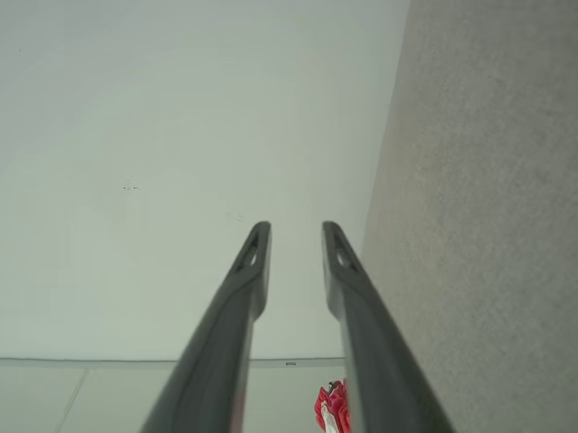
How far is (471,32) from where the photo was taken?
18.1 cm

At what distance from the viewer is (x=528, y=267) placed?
0.472 ft

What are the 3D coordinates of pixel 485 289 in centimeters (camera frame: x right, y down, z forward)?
(12.1, 4.5, 17.6)

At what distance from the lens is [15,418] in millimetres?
789

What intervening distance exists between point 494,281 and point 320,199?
515 mm

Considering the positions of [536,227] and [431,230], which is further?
[431,230]

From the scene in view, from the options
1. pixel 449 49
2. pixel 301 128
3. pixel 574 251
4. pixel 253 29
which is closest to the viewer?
pixel 574 251

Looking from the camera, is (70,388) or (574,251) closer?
(574,251)

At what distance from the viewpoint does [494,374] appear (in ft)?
0.56

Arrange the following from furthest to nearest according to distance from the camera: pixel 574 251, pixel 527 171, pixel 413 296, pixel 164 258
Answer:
1. pixel 164 258
2. pixel 413 296
3. pixel 527 171
4. pixel 574 251

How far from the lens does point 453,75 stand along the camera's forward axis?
0.667ft

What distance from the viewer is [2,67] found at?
501 mm

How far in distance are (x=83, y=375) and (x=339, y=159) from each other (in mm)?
1003

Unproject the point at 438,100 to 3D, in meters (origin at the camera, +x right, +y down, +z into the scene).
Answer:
(0.116, -0.090, 0.223)

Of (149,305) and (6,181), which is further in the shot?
(149,305)

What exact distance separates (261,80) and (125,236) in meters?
0.51

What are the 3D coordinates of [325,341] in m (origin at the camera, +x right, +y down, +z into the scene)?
(0.129, 0.445, 1.035)

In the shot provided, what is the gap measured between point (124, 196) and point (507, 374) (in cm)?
72.6

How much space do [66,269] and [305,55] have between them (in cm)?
83.3

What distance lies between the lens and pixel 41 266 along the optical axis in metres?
0.80

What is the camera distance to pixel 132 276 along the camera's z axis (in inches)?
32.56

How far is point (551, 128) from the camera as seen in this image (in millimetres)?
129

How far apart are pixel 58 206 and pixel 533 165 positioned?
2.808ft
